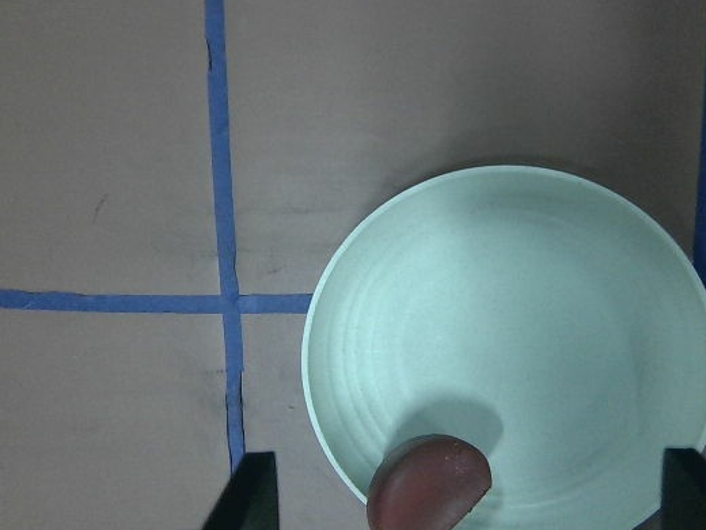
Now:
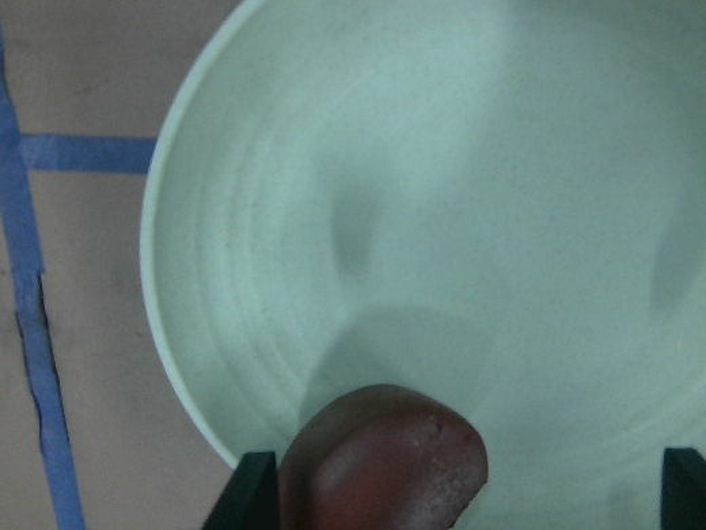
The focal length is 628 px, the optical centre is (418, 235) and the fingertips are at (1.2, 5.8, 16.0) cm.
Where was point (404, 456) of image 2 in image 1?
[437, 466]
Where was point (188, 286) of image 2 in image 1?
[323, 372]
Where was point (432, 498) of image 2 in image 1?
[459, 496]
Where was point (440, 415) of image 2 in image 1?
[464, 447]
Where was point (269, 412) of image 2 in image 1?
[365, 452]
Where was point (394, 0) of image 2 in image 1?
[427, 217]
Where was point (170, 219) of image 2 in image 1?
[316, 334]
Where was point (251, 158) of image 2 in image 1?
[356, 302]
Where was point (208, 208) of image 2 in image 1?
[334, 329]
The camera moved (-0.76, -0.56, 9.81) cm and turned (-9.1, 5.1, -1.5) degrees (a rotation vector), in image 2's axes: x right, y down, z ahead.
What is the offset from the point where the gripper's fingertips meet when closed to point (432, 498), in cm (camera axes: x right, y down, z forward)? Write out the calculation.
Match in image 1: (459, 496)
Lens distortion: small
Corrected for the turn = (459, 496) rotated by (9.1, -5.1, 1.5) degrees = (397, 385)
Parallax in y = 385 - 498 = -113 px
Pixels from centre = 385 - 235 = 150 px
Depth = (focal length * move down - pixels from centre * move ahead) / parallax = (628 * (-0.56) - 150 * 9.81) / (-113) = (-351.68 - 1471.5) / (-113) = -1823.18 / (-113) = 16.1 cm
Right of the camera = (x - centre x) * depth / focal length = (432 - 418) * 16.1 / 628 = 0.4 cm
Down from the camera = (y - centre y) * depth / focal length = (498 - 235) * 16.1 / 628 = 6.7 cm
From the fingertips = (right, down, depth) - fingertips = (0.4, 6.7, 16.1) - (1.2, 5.8, 16.0) = (-0.8, 0.9, 0.1) cm
Between the fingers? yes
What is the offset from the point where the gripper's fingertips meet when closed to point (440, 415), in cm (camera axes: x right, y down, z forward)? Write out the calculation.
Match in image 1: (464, 447)
Lens distortion: small
Corrected for the turn = (464, 447) rotated by (9.1, -5.1, 1.5) degrees = (403, 341)
Parallax in y = 341 - 415 = -74 px
Pixels from centre = 341 - 235 = 106 px
Depth = (focal length * move down - pixels from centre * move ahead) / parallax = (628 * (-0.56) - 106 * 9.81) / (-74) = (-351.68 - 1039.86) / (-74) = -1391.54 / (-74) = 18.8 cm
Right of the camera = (x - centre x) * depth / focal length = (440 - 418) * 18.8 / 628 = 0.7 cm
Down from the camera = (y - centre y) * depth / focal length = (415 - 235) * 18.8 / 628 = 5.4 cm
From the fingertips = (right, down, depth) - fingertips = (0.7, 5.4, 18.8) - (1.2, 5.8, 16.0) = (-0.5, -0.4, 2.8) cm
Between the fingers? no
